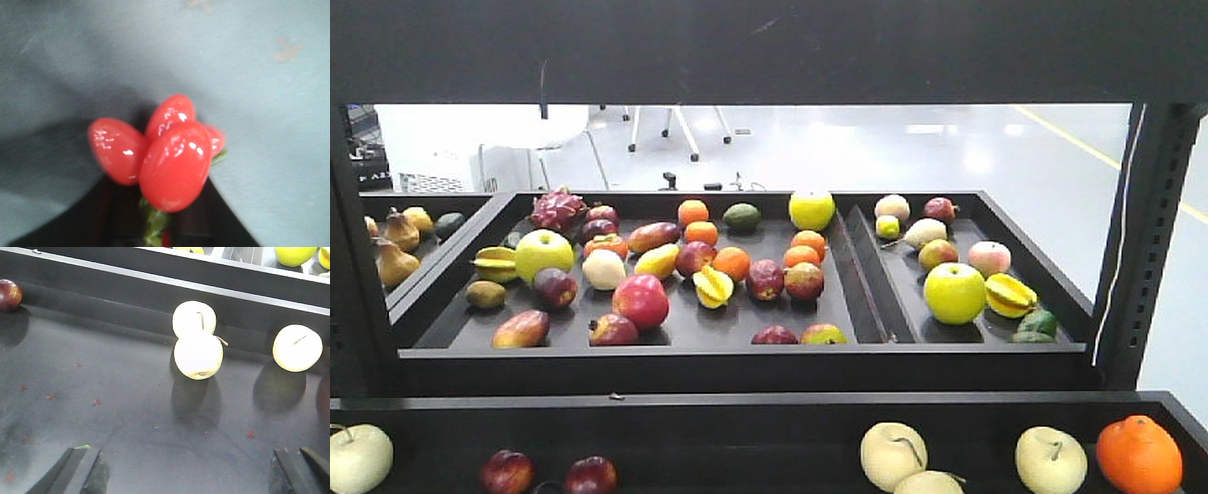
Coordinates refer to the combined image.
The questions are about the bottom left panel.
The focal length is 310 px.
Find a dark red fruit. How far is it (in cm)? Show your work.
Pixel: (4, 295)
Opposite edges: (3, 279), (3, 311)
Apparent span = 311 - 279 = 32 px
True span ~ 6.1 cm
Distance from the camera = focal length * true span / apparent span = 310 * 6.1 / 32 = 59.1 cm
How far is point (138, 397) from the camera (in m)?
0.510
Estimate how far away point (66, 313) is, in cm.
63.9
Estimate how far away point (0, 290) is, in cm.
58.9
